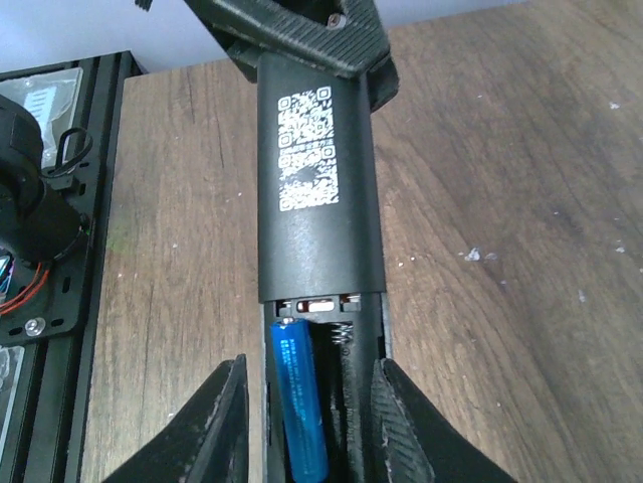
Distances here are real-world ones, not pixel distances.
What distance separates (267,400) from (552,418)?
246 mm

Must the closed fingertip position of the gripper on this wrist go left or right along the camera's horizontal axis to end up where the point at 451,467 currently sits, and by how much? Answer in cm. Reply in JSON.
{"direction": "right", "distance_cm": 1.6}

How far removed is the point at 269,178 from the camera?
4.91 inches

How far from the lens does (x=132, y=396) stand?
29.9 cm

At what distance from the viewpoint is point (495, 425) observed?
26.8 centimetres

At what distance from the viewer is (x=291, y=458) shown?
103mm

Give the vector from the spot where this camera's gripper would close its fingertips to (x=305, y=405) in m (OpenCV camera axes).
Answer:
(-0.005, 0.009, 0.008)

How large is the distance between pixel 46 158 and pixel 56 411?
0.927 ft

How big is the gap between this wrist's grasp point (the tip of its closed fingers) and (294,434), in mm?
19

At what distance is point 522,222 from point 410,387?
0.321 metres

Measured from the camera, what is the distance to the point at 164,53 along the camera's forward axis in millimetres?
561

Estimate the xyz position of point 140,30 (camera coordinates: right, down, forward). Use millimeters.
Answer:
(-245, -287, 529)

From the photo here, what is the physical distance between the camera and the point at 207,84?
487 mm

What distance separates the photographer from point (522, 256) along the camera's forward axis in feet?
1.088

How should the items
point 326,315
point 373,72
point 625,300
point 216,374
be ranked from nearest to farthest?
point 216,374 < point 326,315 < point 373,72 < point 625,300

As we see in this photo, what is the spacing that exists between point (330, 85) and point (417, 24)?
18.67 inches

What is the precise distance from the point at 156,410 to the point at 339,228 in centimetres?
25.6

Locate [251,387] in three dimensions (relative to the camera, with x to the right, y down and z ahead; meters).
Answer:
(-0.051, 0.111, 0.295)

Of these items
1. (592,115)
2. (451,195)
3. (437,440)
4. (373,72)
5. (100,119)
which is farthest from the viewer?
(100,119)

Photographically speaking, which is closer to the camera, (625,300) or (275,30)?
(275,30)

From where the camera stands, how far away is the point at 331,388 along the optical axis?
0.358 ft

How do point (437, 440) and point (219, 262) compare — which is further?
point (219, 262)

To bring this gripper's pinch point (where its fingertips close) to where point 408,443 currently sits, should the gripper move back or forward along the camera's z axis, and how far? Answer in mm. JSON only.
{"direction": "back", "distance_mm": 32}

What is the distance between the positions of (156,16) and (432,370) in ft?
1.797

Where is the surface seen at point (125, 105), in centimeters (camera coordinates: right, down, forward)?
(-24.0, -16.8, 48.0)

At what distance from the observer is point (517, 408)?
27.2cm

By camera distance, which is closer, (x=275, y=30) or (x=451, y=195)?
(x=275, y=30)
